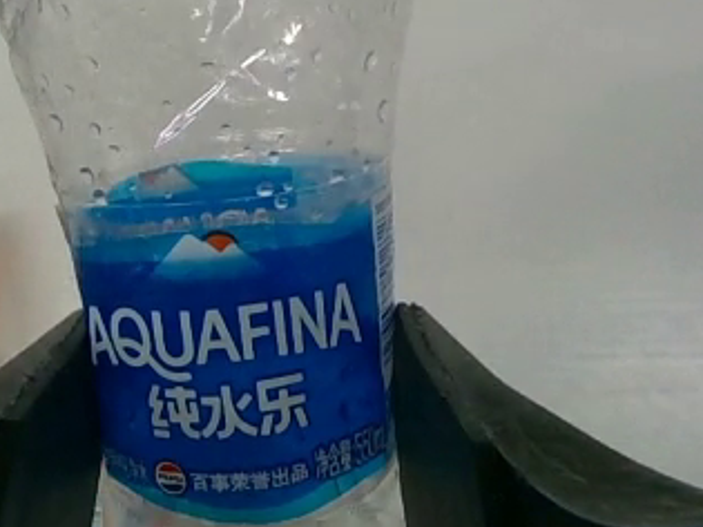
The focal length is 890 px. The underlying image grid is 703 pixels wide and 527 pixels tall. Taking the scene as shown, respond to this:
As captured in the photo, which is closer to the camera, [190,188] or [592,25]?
[190,188]

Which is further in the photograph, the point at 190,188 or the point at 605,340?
the point at 605,340

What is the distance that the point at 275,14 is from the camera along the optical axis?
124 mm

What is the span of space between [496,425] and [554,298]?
21.8 cm

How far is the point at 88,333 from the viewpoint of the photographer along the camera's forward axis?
0.126 m

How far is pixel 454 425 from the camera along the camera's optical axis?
94 millimetres

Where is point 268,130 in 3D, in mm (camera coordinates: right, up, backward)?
(-12, 18, -121)

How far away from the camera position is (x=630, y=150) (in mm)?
309

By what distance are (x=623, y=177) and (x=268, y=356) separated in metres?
0.224

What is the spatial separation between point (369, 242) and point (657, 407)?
0.200 meters

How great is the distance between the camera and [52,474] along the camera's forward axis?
0.334ft

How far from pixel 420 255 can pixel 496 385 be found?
0.212 meters

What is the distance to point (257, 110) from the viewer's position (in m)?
0.121

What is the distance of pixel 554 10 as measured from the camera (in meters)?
0.327

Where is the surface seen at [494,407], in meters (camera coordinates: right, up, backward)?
(0.016, -0.016, -0.100)

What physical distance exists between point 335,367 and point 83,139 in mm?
48

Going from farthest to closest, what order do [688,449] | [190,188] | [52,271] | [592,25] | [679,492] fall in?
[52,271] → [592,25] → [688,449] → [190,188] → [679,492]

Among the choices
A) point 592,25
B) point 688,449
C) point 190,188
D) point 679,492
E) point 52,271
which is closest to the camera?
point 679,492

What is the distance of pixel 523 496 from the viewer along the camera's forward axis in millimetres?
74

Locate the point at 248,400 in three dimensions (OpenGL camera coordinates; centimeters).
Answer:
(-1.3, -1.8, -11.5)

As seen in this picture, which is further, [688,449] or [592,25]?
[592,25]

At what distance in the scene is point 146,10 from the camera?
0.119m
